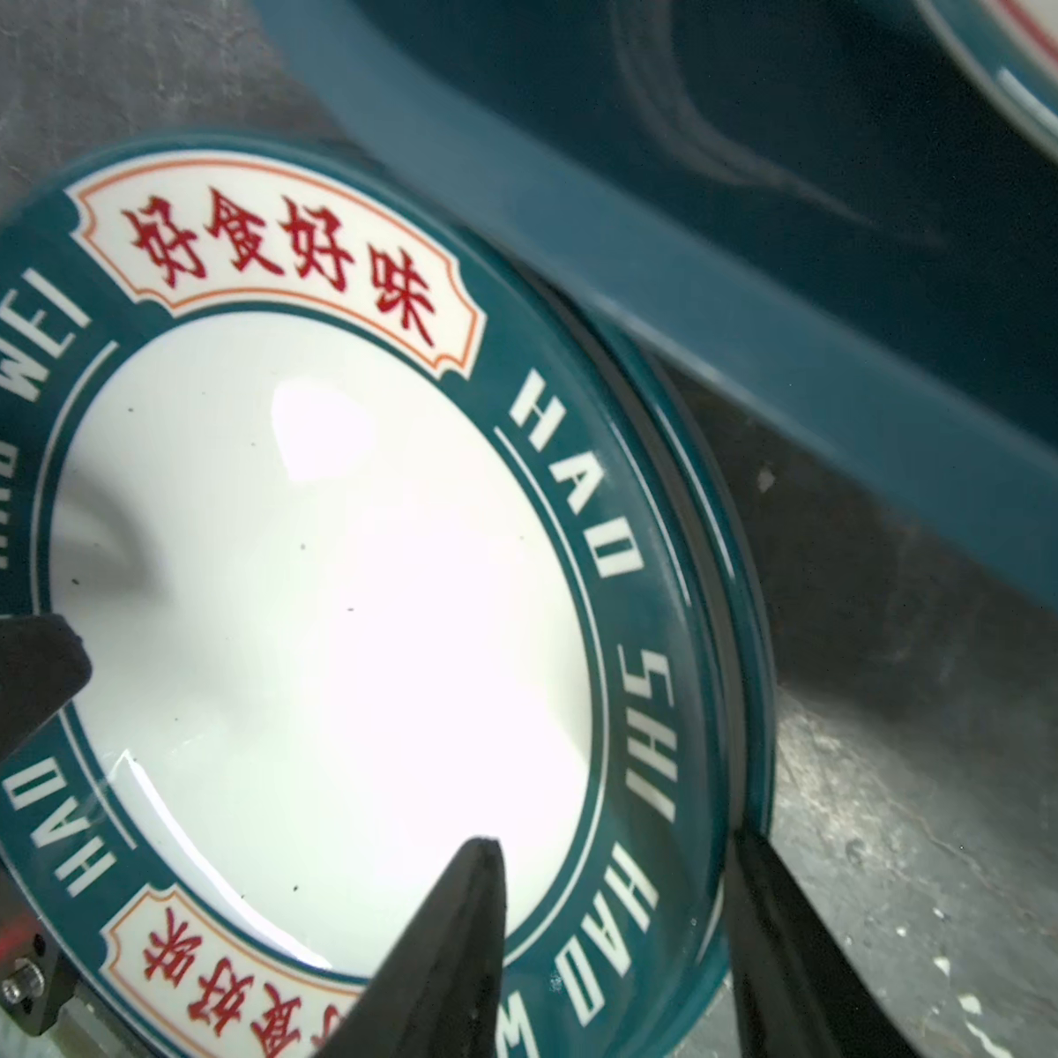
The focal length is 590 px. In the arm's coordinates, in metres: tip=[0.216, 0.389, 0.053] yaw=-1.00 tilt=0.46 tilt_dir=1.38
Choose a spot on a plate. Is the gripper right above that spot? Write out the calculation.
Plate: pixel (349, 487)
Spot straight below the gripper: (621, 823)
Gap right in the picture ≈ -0.060 m
Gap up in the picture ≈ 0.053 m
Picture right, in the arm's axes = (cos(yaw), sin(yaw)) = (cos(-1.00), sin(-1.00)) = (0.540, -0.841)
Picture up, in the arm's axes = (-sin(yaw), cos(yaw)) = (0.841, 0.540)
Move = gap right · picture right + gap up · picture up = -0.060 · (0.540, -0.841) + 0.053 · (0.841, 0.540) = (0.012, 0.079) m
Goal = tip + move = (0.216, 0.389) + (0.012, 0.079) = (0.228, 0.468) m
Length of the move = √(0.012² + 0.079²) = 0.080 m
Lined up (within 0.02 m)? 0.080 ≥ 0.02, so no
